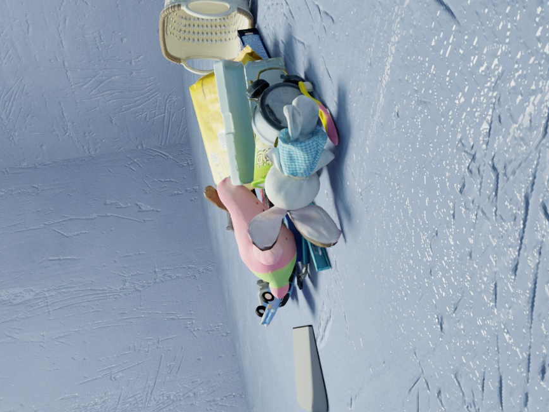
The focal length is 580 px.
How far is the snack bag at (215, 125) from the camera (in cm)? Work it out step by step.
Opposite edges: (250, 48), (214, 182)
True size ≈ 24.7 cm
Apparent size = √((250 − 214)² + (182 − 48)²) = 139 px
Depth = focal length × true size / apparent size = 580 × 24.7 / 139 = 103.1 cm
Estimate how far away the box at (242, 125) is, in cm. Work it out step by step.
Opposite edges: (226, 59), (246, 184)
True size ≈ 20.4 cm
Apparent size = √((246 − 226)² + (184 − 59)²) = 127 px
Depth = focal length × true size / apparent size = 580 × 20.4 / 127 = 93.2 cm
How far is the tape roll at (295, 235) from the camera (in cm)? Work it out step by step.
Opposite edges: (287, 214), (301, 260)
True size ≈ 9.2 cm
Apparent size = √((301 − 287)² + (260 − 214)²) = 48 px
Depth = focal length × true size / apparent size = 580 × 9.2 / 48 = 111.2 cm
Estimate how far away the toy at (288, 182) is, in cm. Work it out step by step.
Opposite edges: (302, 95), (309, 242)
True size ≈ 19.6 cm
Apparent size = √((309 − 302)² + (242 − 95)²) = 147 px
Depth = focal length × true size / apparent size = 580 × 19.6 / 147 = 77.3 cm
